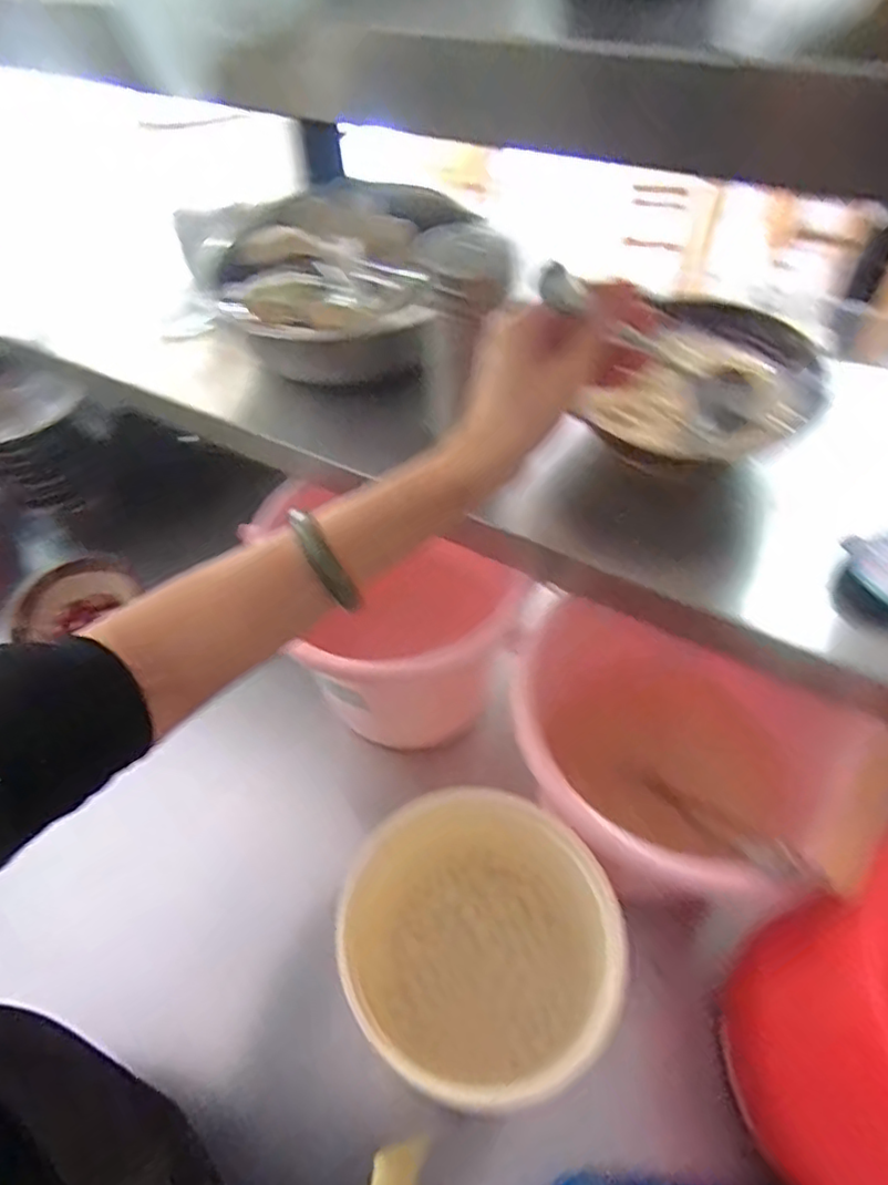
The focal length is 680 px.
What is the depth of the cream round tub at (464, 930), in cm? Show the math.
Endpoints: (480, 787), (480, 1115)
Real size ≈ 25.7 cm
Size in pixels = 1115 - 787 = 328 px
Distance from the camera = focal length * real size / size in pixels = 680 * 25.7 / 328 = 53.3 cm
